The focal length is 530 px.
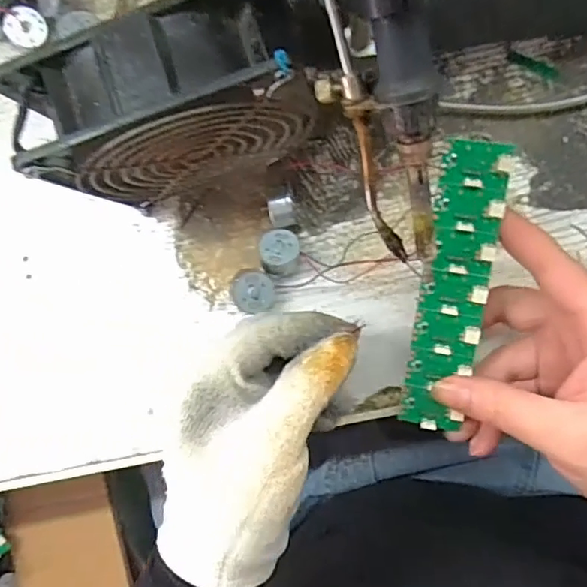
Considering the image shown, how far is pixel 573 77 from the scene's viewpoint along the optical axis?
0.294 m

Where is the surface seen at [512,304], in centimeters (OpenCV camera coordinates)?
(10.8, 0.5, 26.3)

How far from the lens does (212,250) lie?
320 mm

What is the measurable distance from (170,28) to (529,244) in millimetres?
174

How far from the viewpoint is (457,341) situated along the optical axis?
10.08 inches

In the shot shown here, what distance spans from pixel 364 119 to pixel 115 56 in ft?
0.320

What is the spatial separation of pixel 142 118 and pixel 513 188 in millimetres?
205

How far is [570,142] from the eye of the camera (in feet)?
0.965

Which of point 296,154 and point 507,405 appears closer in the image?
point 507,405

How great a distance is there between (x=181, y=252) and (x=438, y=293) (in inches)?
6.06

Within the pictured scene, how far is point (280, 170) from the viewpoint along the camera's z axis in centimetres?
31.3

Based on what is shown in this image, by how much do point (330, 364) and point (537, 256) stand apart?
4.09 inches

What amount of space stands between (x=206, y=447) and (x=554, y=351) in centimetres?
16.9

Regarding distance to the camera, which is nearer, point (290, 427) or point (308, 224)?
point (290, 427)

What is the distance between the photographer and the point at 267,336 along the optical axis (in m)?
0.241

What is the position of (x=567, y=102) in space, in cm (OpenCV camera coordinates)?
(14.7, -10.3, 28.8)

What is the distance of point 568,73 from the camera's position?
29.5 cm

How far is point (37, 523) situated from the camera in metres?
0.507

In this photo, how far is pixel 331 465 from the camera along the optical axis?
0.428 metres

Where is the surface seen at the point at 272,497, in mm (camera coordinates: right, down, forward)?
(-8, 83, 217)

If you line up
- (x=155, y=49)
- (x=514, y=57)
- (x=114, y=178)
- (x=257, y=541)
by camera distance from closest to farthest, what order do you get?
1. (x=155, y=49)
2. (x=257, y=541)
3. (x=114, y=178)
4. (x=514, y=57)

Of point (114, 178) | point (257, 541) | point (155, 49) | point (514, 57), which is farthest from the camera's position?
point (514, 57)

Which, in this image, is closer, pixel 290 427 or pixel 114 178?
pixel 290 427
